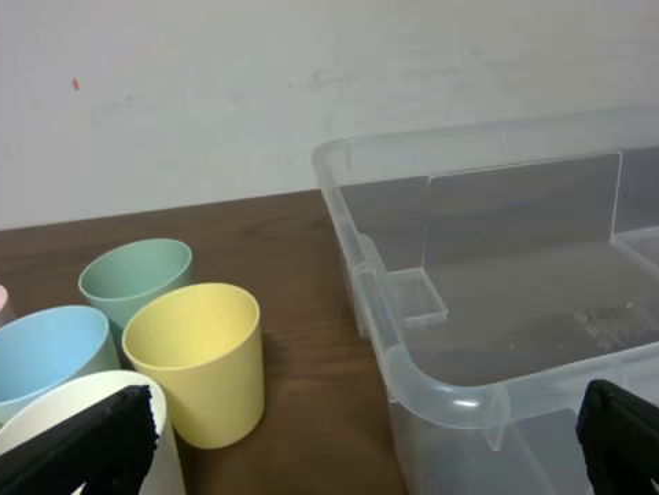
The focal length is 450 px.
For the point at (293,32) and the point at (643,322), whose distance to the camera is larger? The point at (293,32) is deeper.
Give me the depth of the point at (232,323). 30.0 cm from the camera.
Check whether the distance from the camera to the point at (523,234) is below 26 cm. No.
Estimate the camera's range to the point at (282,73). Roughly 54.2 cm from the viewpoint.
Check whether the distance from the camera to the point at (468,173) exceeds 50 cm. No.
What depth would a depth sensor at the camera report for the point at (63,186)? It's roughly 58.5 cm from the lens.
